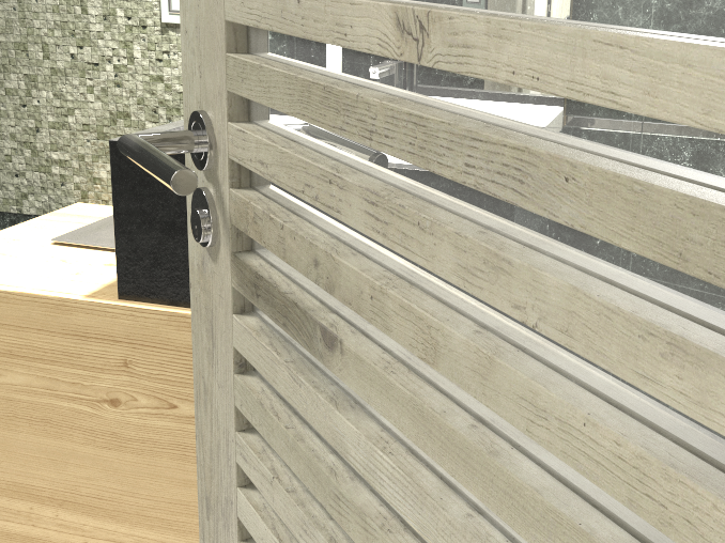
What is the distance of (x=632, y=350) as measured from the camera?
44 cm

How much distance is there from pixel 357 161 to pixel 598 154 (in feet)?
0.94

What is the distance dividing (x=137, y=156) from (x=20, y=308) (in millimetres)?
1239

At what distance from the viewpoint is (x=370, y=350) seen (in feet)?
2.40

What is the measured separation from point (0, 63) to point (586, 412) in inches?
97.9

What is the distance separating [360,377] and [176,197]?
47.3 inches

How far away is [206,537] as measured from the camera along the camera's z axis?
118 cm

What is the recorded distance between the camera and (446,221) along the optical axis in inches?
23.3

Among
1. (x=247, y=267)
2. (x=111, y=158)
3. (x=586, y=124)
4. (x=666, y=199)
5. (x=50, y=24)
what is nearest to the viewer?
(x=666, y=199)

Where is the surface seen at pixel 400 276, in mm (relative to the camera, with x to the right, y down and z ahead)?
(28, 3, 691)

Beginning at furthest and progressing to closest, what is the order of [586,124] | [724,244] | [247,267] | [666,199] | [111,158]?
1. [111,158]
2. [247,267]
3. [586,124]
4. [666,199]
5. [724,244]

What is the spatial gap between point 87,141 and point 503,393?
2.26 meters

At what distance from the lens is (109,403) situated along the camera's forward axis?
6.64 feet

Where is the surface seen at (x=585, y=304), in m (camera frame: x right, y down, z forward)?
(0.11, 0.02, 0.47)

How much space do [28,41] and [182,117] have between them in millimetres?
464

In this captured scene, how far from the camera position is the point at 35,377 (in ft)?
6.78

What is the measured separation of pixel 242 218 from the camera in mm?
921

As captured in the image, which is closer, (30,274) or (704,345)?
(704,345)

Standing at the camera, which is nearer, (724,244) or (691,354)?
(724,244)

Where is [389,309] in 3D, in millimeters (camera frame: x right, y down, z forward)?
(20, 27, 668)

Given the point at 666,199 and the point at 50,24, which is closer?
the point at 666,199

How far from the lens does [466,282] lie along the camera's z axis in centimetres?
57

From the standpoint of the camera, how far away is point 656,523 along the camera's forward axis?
0.44m
